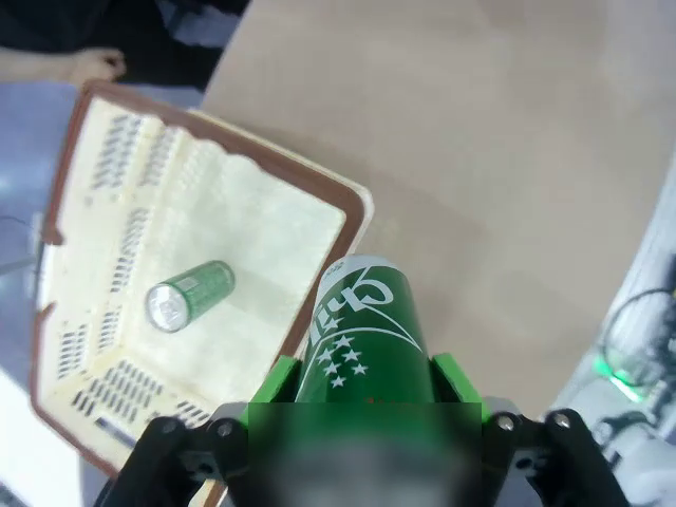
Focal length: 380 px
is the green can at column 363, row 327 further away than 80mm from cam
yes
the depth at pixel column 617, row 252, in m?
0.410m
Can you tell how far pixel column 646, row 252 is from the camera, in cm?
52.6cm
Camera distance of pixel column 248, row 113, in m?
0.430m
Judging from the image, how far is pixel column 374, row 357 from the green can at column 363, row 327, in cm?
1.5cm
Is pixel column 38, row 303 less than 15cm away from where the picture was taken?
no
